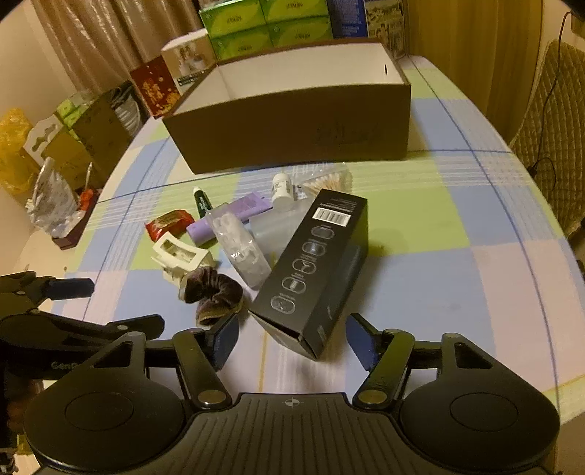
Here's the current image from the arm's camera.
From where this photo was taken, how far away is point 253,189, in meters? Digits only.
0.381
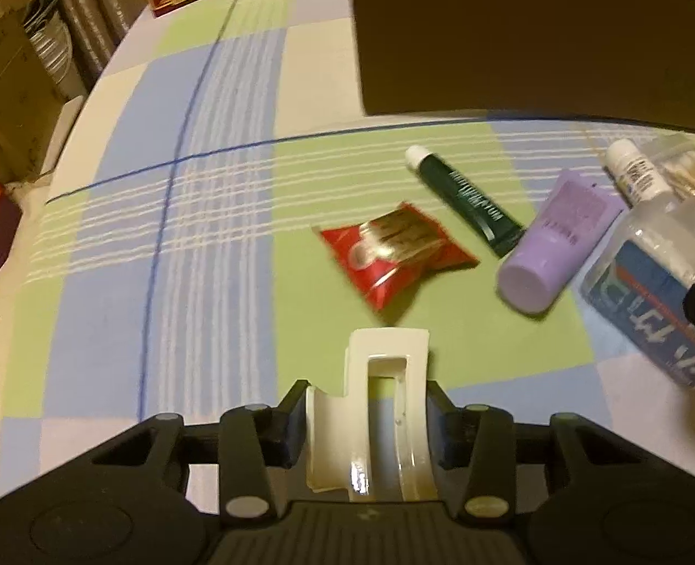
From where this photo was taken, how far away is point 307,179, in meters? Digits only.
0.237
